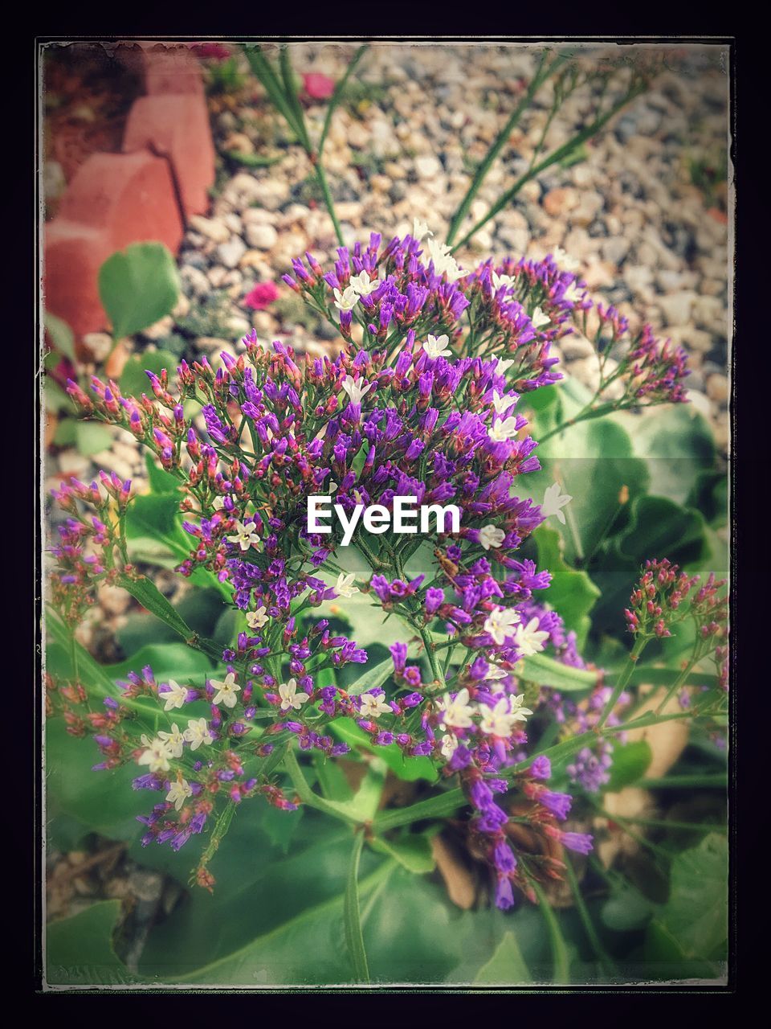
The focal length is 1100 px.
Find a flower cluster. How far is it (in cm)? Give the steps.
Position in the image: (289, 569)
Opposite edges: (206, 883), (422, 230)
Size in the image = sqrt((422 - 206)^2 + (883 - 230)^2) = 688 px
Real size ≈ 26.6 cm
Distance = focal length * real size / size in the image = 1100 * 26.6 / 688 = 42.5 cm
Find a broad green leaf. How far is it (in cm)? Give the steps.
Position in the image: (693, 914)
Opposite edges: (679, 977), (712, 833)
Size in the image = sqrt((712 - 679)^2 + (977 - 833)^2) = 148 px
Real size ≈ 6.1 cm
Distance = focal length * real size / size in the image = 1100 * 6.1 / 148 = 45.3 cm
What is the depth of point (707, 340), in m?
0.449
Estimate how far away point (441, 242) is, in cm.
44.4
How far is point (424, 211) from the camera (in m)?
0.444
